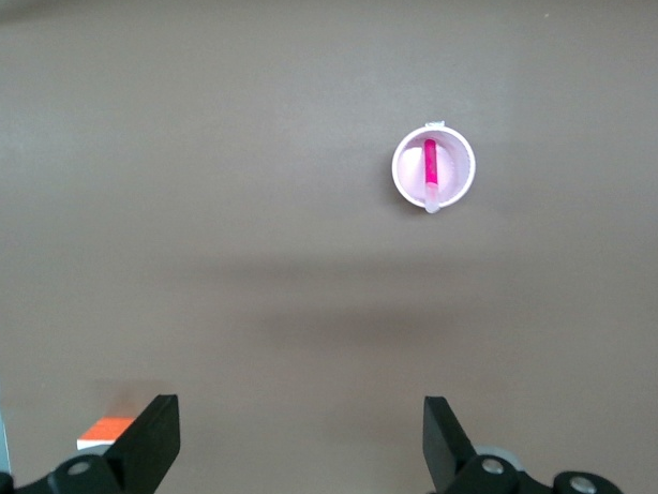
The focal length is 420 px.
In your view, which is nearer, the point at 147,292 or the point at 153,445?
the point at 153,445

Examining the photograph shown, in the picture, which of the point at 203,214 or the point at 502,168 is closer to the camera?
the point at 502,168

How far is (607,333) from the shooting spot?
564mm

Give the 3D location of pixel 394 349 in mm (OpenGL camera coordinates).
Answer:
(94, -147, -592)

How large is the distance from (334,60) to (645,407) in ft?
2.098

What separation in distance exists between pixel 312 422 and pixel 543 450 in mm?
340

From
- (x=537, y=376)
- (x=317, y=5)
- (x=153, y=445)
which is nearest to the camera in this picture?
(x=153, y=445)

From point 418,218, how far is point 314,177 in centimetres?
15.1

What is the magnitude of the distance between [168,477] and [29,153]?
0.536 m

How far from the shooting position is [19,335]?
0.640 metres

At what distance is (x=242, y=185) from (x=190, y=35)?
0.680ft

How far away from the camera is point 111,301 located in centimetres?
61.7

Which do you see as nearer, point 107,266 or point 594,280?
point 594,280

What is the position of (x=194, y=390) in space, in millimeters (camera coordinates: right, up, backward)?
(-205, -219, -629)

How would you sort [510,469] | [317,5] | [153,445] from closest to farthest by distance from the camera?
1. [510,469]
2. [153,445]
3. [317,5]

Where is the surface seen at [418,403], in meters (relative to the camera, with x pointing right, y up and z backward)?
(0.130, -0.228, -0.602)

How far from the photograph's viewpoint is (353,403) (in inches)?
24.04

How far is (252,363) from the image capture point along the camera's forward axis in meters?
0.614

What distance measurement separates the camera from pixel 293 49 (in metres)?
0.539

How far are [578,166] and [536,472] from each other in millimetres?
441

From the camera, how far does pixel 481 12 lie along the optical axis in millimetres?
513

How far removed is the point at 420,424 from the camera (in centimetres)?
60.7

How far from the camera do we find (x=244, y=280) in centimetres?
59.4
